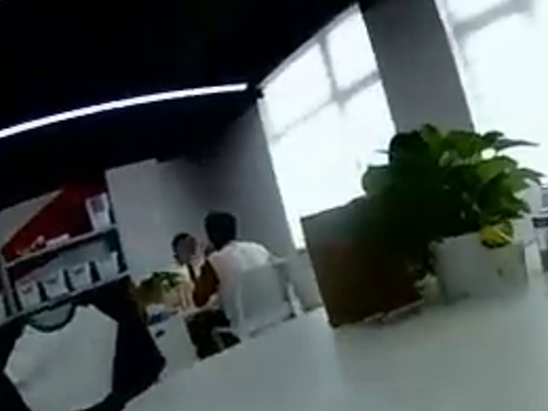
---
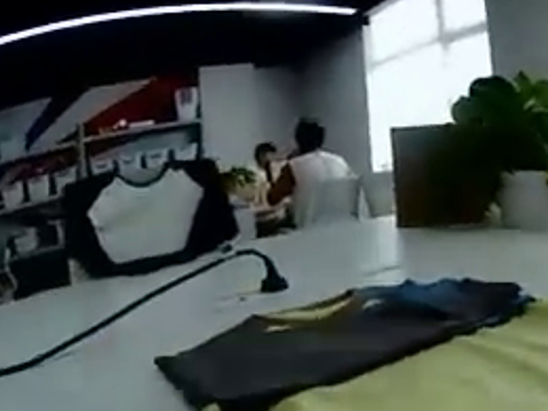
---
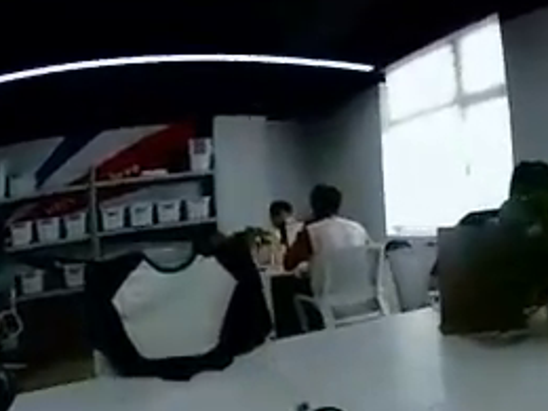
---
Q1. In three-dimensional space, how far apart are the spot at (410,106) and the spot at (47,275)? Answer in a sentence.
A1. From the spot at (410,106) to the spot at (47,275) it is 422 cm.

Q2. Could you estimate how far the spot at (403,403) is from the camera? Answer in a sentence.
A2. The distance between the camera and the spot at (403,403) comes out to 58 cm.

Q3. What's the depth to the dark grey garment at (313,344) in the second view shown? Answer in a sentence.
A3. The dark grey garment at (313,344) in the second view shown lies at roughly 35 cm from the camera.

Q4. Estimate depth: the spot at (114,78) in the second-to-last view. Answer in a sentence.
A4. The spot at (114,78) in the second-to-last view lies at roughly 517 cm from the camera.

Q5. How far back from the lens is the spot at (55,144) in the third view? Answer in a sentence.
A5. The image puts the spot at (55,144) in the third view at a depth of 500 cm.

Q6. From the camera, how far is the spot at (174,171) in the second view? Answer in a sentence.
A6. The scene depth at the spot at (174,171) in the second view is 125 cm.

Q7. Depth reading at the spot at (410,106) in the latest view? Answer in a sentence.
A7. The image puts the spot at (410,106) in the latest view at a depth of 409 cm.

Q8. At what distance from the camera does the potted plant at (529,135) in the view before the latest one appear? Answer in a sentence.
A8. The potted plant at (529,135) in the view before the latest one appears at a camera distance of 83 cm.

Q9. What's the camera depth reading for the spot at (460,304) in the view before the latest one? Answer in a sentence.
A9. Looking through the camera, the spot at (460,304) in the view before the latest one is about 38 cm away.

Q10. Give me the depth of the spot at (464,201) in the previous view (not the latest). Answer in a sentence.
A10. As far as I can tell, the spot at (464,201) in the previous view (not the latest) is 101 cm from the camera.

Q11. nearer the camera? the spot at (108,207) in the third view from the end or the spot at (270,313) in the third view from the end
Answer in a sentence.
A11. Of the spot at (108,207) in the third view from the end and the spot at (270,313) in the third view from the end, the camera is closer to the spot at (270,313) in the third view from the end.

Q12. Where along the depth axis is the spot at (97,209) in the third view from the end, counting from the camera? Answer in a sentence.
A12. From where the picture was taken, the spot at (97,209) in the third view from the end is about 492 cm away.

